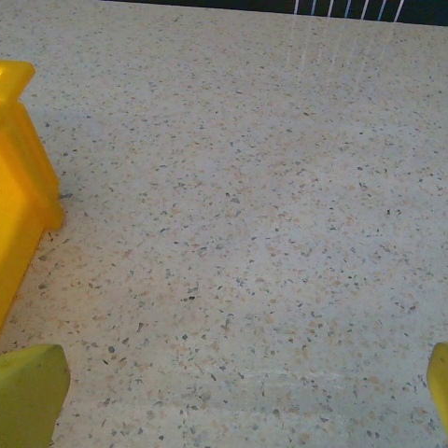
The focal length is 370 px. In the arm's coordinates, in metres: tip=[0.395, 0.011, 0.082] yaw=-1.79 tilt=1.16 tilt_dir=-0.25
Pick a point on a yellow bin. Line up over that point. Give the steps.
Yellow bin: at (0, 193)
Spot straight below the gripper: (233, 426)
Offset right in the picture ≈ -0.105 m
Offset up in the picture ≈ 0.079 m
Picture right, in the arm's axes = (cos(yaw), sin(yaw)) = (cos(-1.79), sin(-1.79)) = (-0.217, -0.976)
Picture up, in the arm's axes = (-sin(yaw), cos(yaw)) = (0.976, -0.217)
Move = offset right × picture right + offset up × picture up = -0.105 × (-0.217, -0.976) + 0.079 × (0.976, -0.217) = (0.100, 0.085) m
New position = tip + move = (0.395, 0.011) + (0.100, 0.085) = (0.495, 0.096) m
Length of the move = √(0.100² + 0.085²) = 0.131 m
Lined up before moving (within 0.02 m)? 0.131 ≥ 0.02, so no
